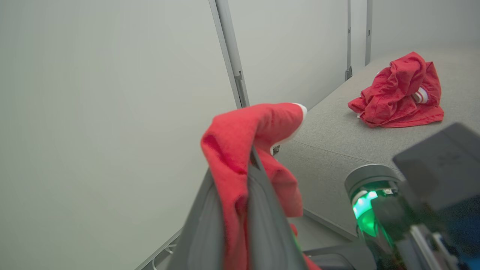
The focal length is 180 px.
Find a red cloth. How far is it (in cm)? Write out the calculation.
Pixel: (385, 105)
Endpoints: (390, 63), (398, 127)
Size in the image = sqrt((398 - 390)**2 + (127 - 63)**2) = 64 px
Actual size ~ 14.4 cm
Depth = focal length * actual size / size in the image = 180 * 14.4 / 64 = 40.5 cm
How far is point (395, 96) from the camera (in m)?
0.393
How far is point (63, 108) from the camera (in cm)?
39.2
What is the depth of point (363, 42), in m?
1.365
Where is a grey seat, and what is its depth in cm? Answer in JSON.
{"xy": [335, 144], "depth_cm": 44.1}
